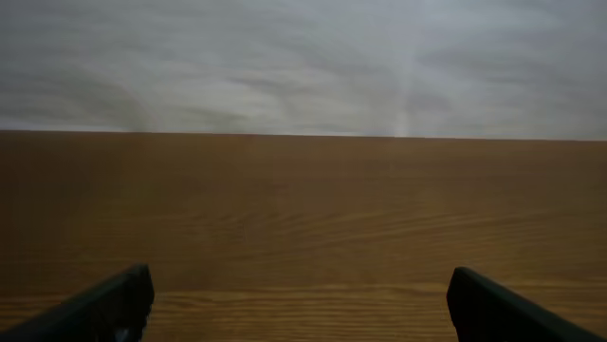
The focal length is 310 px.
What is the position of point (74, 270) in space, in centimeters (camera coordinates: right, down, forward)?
(-23.0, 10.2, 31.5)

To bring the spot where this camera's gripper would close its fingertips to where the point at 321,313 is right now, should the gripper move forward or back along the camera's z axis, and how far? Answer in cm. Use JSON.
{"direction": "forward", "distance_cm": 18.9}

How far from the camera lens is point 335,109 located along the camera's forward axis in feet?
2.057

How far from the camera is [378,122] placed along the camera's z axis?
0.646m

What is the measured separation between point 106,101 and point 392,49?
55.3 centimetres

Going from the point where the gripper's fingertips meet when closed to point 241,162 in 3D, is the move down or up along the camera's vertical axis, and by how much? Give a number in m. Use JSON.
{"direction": "up", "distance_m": 0.051}

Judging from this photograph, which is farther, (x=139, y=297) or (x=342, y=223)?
(x=342, y=223)

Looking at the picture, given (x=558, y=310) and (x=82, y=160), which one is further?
(x=82, y=160)

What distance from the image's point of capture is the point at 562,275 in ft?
1.100

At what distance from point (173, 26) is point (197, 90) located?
117mm

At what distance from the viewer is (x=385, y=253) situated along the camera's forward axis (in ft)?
1.170

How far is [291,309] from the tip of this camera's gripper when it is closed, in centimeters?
21.3

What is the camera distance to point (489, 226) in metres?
0.408

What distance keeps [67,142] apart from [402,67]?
2.114 ft

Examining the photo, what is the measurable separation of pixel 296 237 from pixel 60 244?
0.269 m

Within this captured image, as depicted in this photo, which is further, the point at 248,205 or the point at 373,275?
the point at 248,205

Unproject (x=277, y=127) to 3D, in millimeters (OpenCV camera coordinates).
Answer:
(-40, -91, 639)

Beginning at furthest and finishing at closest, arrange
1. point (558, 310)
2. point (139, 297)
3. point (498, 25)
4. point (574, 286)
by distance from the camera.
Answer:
point (498, 25) > point (574, 286) > point (558, 310) > point (139, 297)

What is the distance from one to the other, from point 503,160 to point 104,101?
0.775 meters

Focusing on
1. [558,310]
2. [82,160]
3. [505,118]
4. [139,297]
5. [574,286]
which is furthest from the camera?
[505,118]

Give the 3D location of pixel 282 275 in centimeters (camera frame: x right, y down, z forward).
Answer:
(-1.5, 10.9, 32.1)

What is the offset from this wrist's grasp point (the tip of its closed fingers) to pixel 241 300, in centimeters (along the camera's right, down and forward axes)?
(-5.3, 8.8, 19.7)

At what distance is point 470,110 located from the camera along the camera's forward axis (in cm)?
64.3

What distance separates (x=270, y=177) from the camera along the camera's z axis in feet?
1.614

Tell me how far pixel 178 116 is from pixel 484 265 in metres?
0.565

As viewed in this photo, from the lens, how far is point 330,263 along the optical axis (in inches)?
13.33

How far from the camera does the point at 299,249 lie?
35.6 cm
